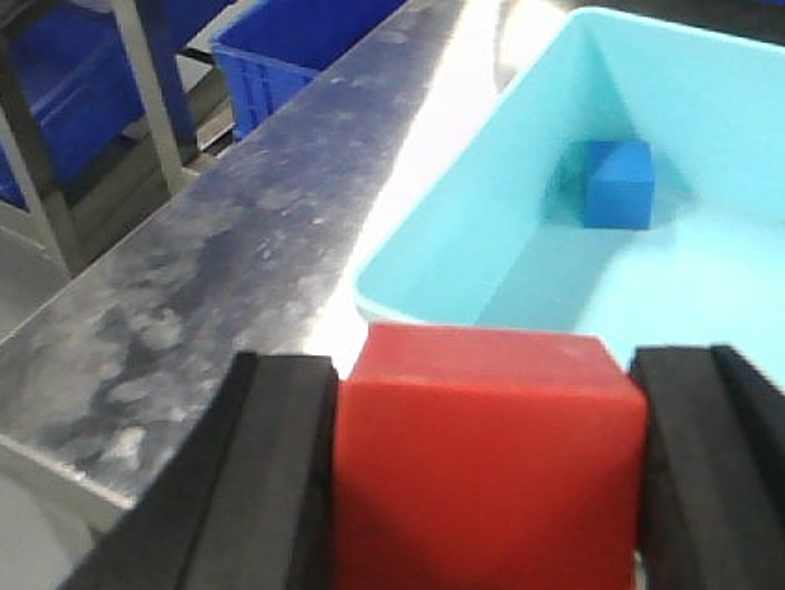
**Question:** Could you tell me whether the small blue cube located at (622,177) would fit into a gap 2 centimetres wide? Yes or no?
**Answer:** No.

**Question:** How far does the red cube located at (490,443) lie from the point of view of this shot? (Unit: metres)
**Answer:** Its depth is about 0.097 metres.

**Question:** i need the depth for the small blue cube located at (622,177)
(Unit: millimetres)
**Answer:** It's about 470 millimetres away.

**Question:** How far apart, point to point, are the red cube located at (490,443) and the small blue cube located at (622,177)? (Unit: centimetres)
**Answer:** Around 38.0 centimetres, point to point.

